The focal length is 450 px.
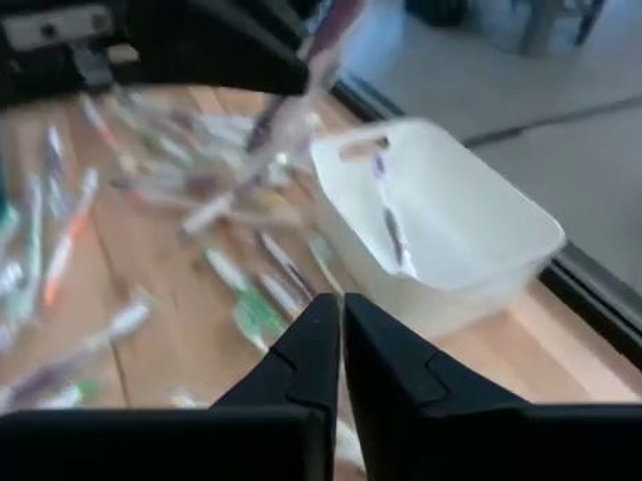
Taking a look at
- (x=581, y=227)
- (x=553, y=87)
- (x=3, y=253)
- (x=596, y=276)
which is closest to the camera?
(x=3, y=253)

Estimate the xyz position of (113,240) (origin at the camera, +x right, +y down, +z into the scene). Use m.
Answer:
(-0.192, 0.000, 0.414)

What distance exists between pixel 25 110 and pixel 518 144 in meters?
2.103

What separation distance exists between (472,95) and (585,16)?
1.322 meters

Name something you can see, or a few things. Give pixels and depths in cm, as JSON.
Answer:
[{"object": "white bin", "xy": [448, 220], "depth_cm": 44.8}]

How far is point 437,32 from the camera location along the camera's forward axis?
10.382 ft

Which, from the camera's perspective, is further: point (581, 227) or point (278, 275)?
point (581, 227)

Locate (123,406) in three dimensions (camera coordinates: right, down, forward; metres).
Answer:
(-0.138, 0.116, 0.311)

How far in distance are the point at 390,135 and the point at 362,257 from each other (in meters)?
0.144

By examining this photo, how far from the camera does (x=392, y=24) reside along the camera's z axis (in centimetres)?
323.7

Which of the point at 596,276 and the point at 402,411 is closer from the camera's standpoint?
the point at 402,411

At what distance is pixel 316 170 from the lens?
0.401 meters

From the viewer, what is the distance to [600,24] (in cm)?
342.4

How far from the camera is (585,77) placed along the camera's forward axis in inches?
109.08

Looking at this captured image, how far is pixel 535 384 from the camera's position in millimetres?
340

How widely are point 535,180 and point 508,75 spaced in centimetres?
106.6

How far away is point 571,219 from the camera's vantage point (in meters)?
1.804

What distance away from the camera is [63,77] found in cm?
58.5
